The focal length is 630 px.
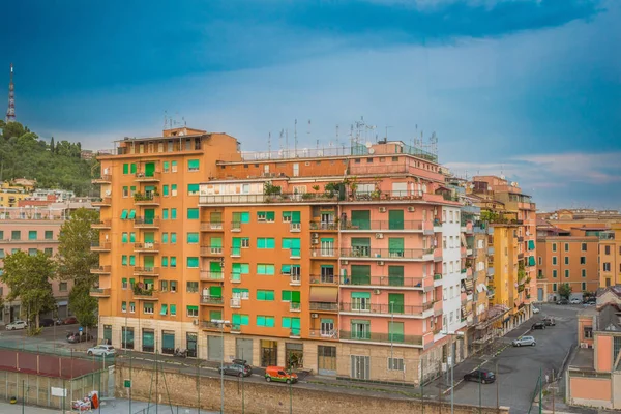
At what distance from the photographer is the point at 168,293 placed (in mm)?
58281

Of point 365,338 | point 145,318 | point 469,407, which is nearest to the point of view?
point 469,407

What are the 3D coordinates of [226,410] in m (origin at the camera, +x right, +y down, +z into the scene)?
(-6.26, 15.10, 46.72)

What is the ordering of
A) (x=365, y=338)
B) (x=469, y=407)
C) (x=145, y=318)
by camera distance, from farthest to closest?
(x=145, y=318), (x=365, y=338), (x=469, y=407)

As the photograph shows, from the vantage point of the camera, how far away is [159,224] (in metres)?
59.2

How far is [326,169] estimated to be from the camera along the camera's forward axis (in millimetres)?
56250

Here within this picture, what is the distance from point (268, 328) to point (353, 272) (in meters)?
8.90

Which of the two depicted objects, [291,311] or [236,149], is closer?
[291,311]

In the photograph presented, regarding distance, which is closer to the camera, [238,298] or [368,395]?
[368,395]

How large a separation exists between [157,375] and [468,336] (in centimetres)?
2894

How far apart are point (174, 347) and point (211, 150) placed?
60.6ft

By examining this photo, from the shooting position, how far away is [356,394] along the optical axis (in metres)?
42.5

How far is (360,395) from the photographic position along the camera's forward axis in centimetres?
4241

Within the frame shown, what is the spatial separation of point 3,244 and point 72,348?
869 inches

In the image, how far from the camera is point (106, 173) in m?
62.8

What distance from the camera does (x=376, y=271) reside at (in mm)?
49312

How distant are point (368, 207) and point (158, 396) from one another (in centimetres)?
2254

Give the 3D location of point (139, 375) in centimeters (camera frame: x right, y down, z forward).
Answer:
(-1385, 1360, 5088)

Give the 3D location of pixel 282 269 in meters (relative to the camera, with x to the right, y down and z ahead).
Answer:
(-2.37, 5.22, 52.50)

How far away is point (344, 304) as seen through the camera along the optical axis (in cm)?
4984

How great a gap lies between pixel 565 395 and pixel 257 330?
24328mm

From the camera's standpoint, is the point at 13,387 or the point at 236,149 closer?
the point at 13,387

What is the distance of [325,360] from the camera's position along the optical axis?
50531 mm
